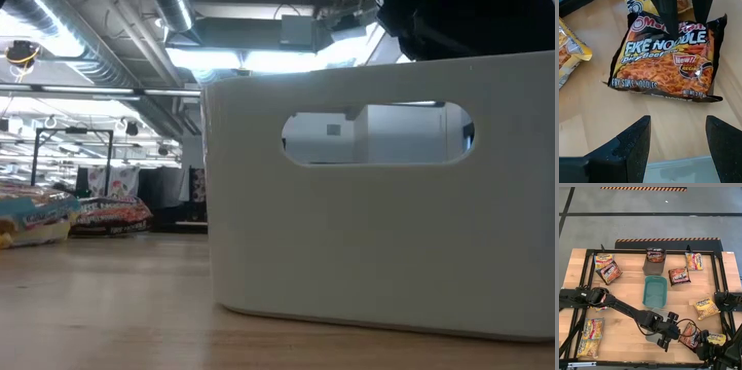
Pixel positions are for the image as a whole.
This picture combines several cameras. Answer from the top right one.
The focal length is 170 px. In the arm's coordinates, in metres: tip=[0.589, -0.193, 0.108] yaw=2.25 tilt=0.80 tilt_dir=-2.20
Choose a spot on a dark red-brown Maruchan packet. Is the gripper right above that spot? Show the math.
Dark red-brown Maruchan packet: pixel (668, 61)
Where the gripper would land: (693, 142)
Error right in the picture: about -0.019 m
Error up in the picture: about 0.088 m
Picture right, in the arm's axes = (cos(yaw), sin(yaw)) = (cos(2.25), sin(2.25)) = (-0.628, 0.778)
Picture up, in the arm's axes = (-sin(yaw), cos(yaw)) = (-0.778, -0.628)
Move = error right * picture right + error up * picture up = -0.019 * (-0.628, 0.778) + 0.088 * (-0.778, -0.628) = (-0.057, -0.070) m
Target = tip + move = (0.589, -0.193) + (-0.057, -0.070) = (0.532, -0.263) m
Length of the move = sqrt((-0.057)^2 + (-0.070)^2) = 0.090 m
Lined up (within 0.02 m)? 0.090 >= 0.02, so no
